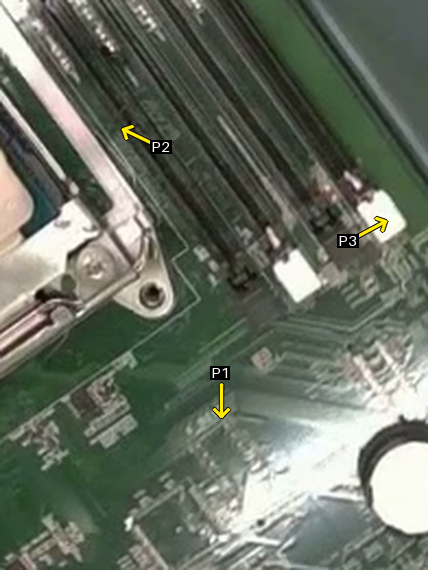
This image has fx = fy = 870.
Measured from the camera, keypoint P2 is 18.8cm away.
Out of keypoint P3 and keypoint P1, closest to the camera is keypoint P3.
